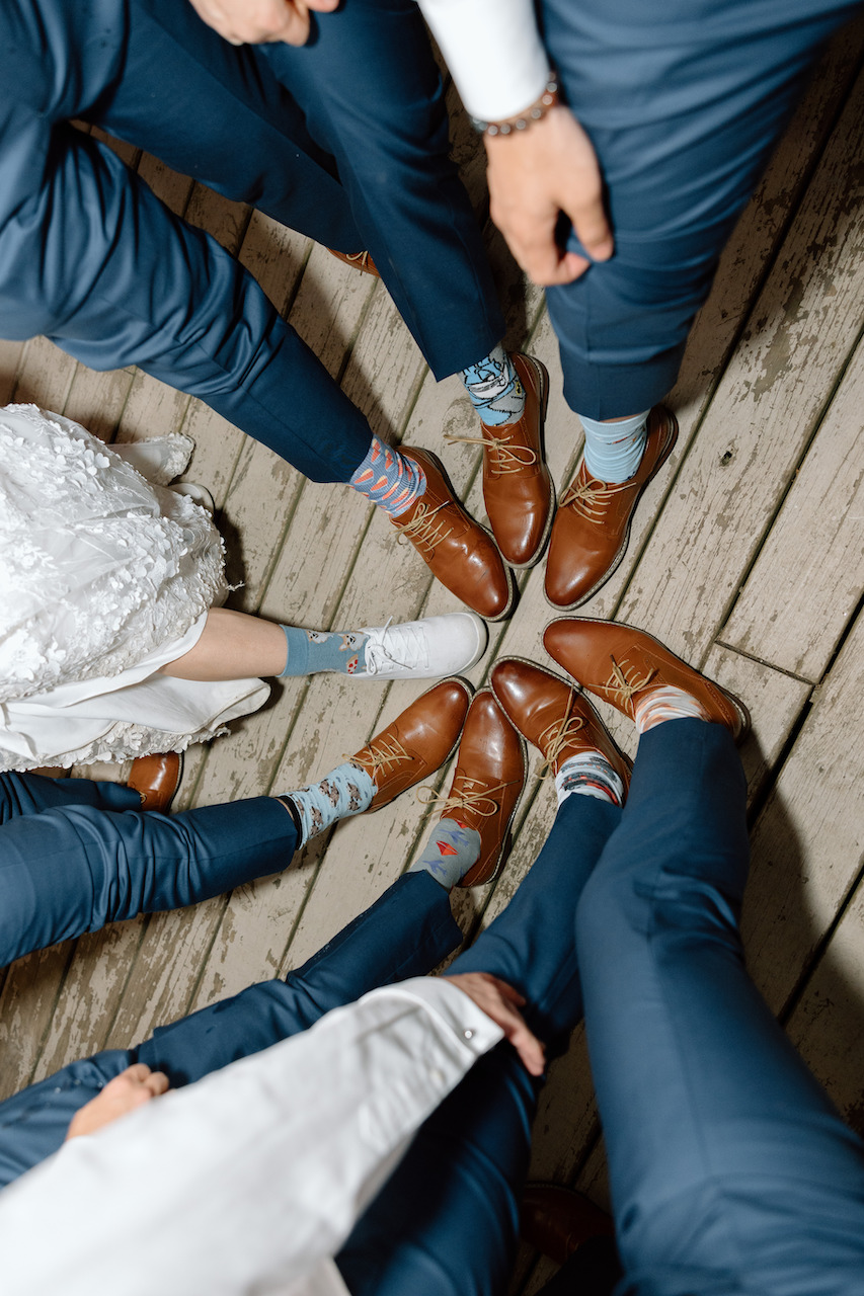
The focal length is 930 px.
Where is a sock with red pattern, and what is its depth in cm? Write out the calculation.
Position in the image: (388, 478)
Edges: (366, 458), (412, 502)
Size in pixels = √((412 − 366)² + (502 − 458)²) = 64 px
Actual size ≈ 8.2 cm
Distance from the camera = focal length × actual size / size in pixels = 930 × 8.2 / 64 = 119.2 cm
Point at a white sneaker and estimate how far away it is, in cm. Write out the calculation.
Position in the image: (424, 647)
Edges: (355, 672), (488, 635)
Size in pixels = √((488 − 355)² + (672 − 635)²) = 138 px
Actual size ≈ 19.0 cm
Distance from the camera = focal length × actual size / size in pixels = 930 × 19.0 / 138 = 128.0 cm
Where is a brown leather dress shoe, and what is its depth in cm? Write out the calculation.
Position in the image: (518, 473)
Edges: (516, 567), (521, 354)
Size in pixels = √((521 − 516)² + (567 − 354)²) = 213 px
Actual size ≈ 27.8 cm
Distance from the camera = focal length × actual size / size in pixels = 930 × 27.8 / 213 = 121.4 cm
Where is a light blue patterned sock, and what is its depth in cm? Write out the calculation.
Position in the image: (332, 799)
Edges: (300, 820), (368, 776)
Size in pixels = √((368 − 300)² + (820 − 776)²) = 81 px
Actual size ≈ 11.0 cm
Distance from the camera = focal length × actual size / size in pixels = 930 × 11.0 / 81 = 126.3 cm
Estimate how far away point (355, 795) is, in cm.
126.5
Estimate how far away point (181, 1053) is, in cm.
92.8
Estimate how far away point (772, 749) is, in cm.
113.8
